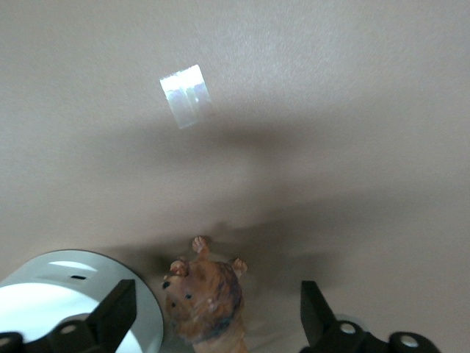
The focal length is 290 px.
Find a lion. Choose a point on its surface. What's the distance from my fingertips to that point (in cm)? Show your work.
Where the fingertips would meet: pixel (219, 287), depth: about 16.4 cm
Lion: pixel (205, 298), depth: about 12.2 cm
Ahead = object depth - fingertip depth = 12.2 - 16.4 = -4.2 cm
Right of the fingertips: about -0.3 cm
Down from the fingertips: about -1.1 cm
Total distance = sqrt(ahead^2 + right^2 + down^2) = sqrt((-4.2)^2 + (-0.3)^2 + (-1.1)^2) = 4.4 cm
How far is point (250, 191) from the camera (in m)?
0.176
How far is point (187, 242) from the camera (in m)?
0.186
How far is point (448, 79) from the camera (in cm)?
15.6
